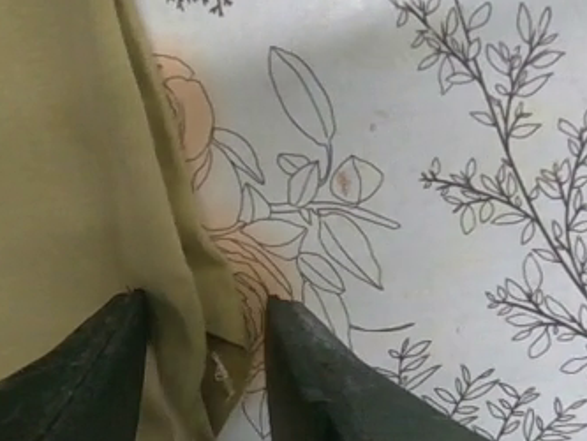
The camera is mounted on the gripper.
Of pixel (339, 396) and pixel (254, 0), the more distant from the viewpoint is pixel (254, 0).
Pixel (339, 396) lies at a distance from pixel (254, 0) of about 79 mm.
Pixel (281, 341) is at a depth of 116 mm.
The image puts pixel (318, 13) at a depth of 140 mm.
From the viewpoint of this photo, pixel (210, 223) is 151 mm away.
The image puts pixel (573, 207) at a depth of 143 mm.
